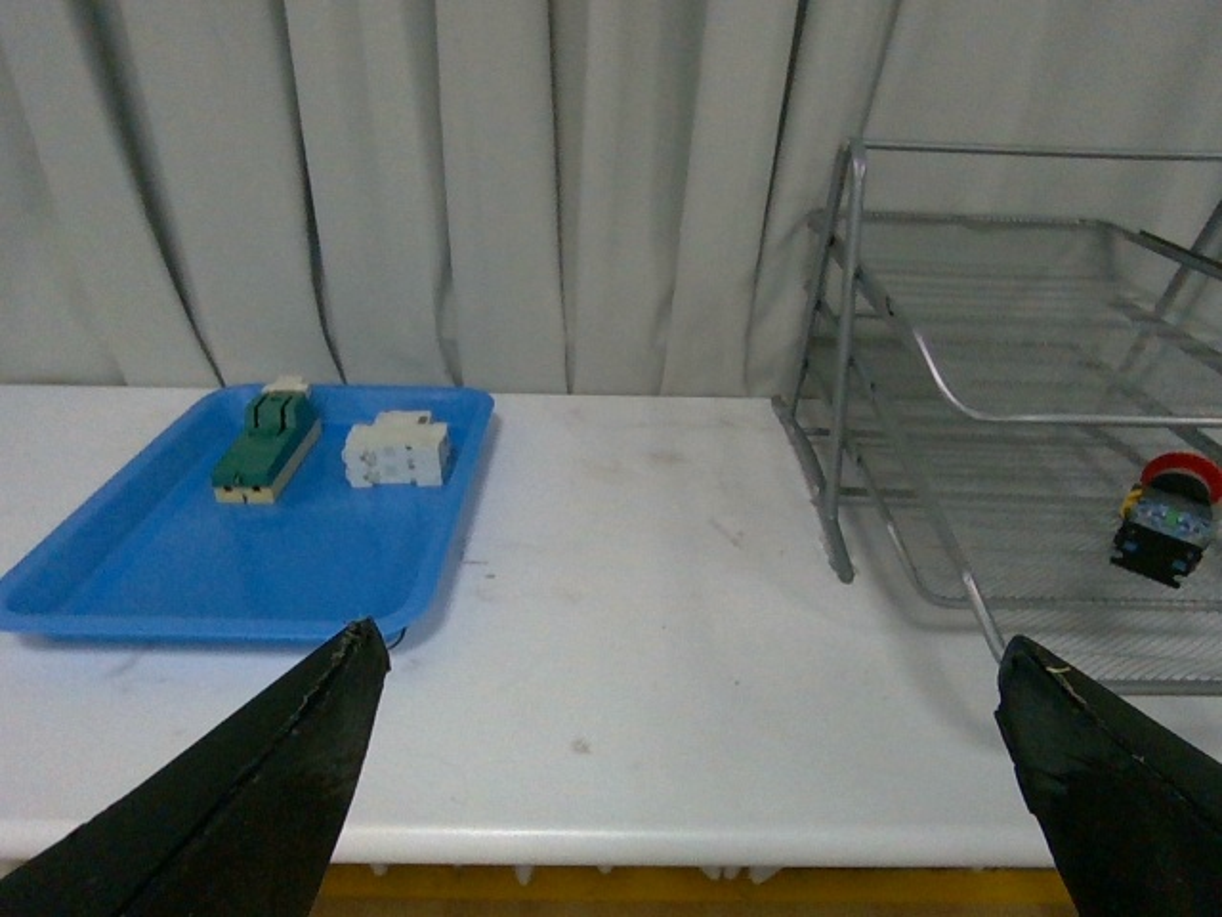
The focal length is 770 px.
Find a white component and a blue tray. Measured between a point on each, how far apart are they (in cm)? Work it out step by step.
White component: pixel (401, 447), depth: about 60.1 cm
Blue tray: pixel (155, 562), depth: about 52.7 cm
Difference in the image plane: about 17.3 cm
Depth difference = 60.1 - 52.7 = 7.4 cm
Total distance = sqrt(difference in the image plane^2 + depth difference^2) = sqrt(17.3^2 + 7.4^2) = 18.8 cm
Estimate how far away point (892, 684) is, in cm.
44.4
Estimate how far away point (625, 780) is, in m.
0.383
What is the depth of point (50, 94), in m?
0.589
